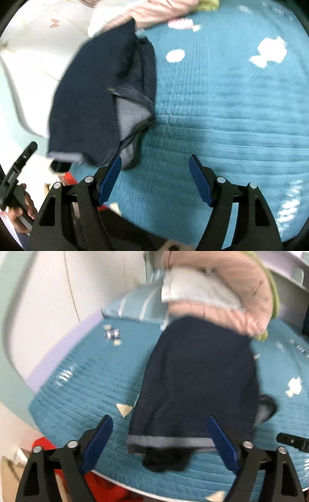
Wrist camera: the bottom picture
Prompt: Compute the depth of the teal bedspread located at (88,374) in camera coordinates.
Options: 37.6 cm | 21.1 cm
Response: 37.6 cm

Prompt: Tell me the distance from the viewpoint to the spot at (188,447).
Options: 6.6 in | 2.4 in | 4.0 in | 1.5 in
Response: 6.6 in

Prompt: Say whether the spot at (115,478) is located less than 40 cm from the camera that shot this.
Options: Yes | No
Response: Yes

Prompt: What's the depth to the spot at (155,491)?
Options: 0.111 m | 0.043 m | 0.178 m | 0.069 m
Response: 0.178 m

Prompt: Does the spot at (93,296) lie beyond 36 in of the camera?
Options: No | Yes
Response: No

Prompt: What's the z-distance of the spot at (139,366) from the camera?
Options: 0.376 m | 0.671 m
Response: 0.376 m

